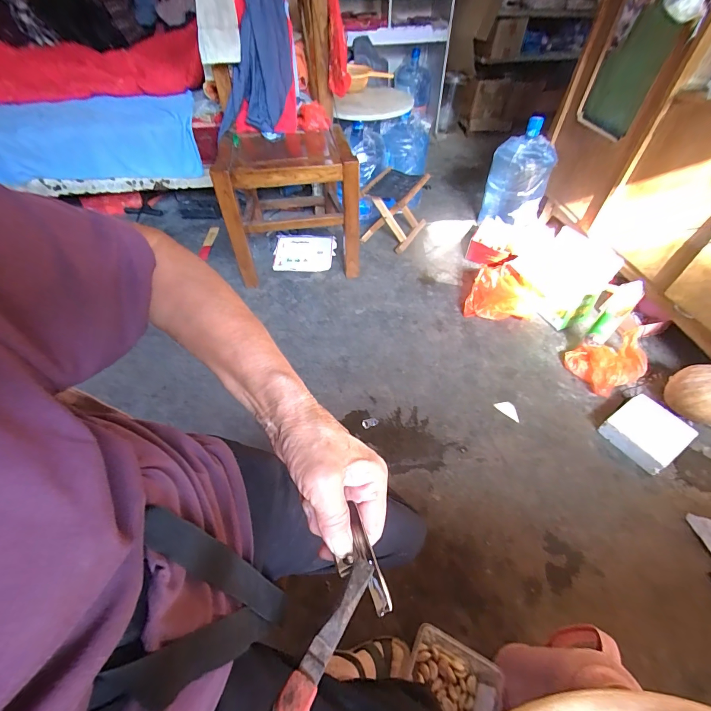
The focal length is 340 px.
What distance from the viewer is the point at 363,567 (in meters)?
0.211

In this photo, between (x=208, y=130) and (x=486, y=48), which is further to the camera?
(x=486, y=48)

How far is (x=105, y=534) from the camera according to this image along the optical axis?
18.9 centimetres

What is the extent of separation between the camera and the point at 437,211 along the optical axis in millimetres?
2244

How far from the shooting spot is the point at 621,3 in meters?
1.098

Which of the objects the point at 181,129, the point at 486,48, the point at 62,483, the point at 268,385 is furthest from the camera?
the point at 486,48

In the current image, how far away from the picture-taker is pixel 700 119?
3.092 ft

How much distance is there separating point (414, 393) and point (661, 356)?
826 millimetres

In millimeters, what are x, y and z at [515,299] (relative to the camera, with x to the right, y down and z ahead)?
(587, -203, 1249)

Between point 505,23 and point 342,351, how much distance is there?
2.032 metres

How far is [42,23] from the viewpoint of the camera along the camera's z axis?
146.9 centimetres

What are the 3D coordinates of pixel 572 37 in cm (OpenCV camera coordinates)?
(124.5, -182.5, 195.9)

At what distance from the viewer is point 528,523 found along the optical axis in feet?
2.827

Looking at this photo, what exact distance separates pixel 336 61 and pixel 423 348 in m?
1.044

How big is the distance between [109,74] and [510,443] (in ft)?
6.883

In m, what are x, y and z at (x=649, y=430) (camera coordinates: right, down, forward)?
(0.789, 0.201, 0.916)

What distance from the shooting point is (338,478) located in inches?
8.31

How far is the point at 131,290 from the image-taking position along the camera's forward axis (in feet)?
0.827

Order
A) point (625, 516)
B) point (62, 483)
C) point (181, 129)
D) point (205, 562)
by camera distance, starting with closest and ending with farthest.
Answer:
point (62, 483)
point (205, 562)
point (625, 516)
point (181, 129)

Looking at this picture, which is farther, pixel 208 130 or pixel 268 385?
pixel 208 130

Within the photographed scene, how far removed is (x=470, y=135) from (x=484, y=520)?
2.437m

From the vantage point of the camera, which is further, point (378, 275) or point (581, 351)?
point (378, 275)

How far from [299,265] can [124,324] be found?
4.439ft
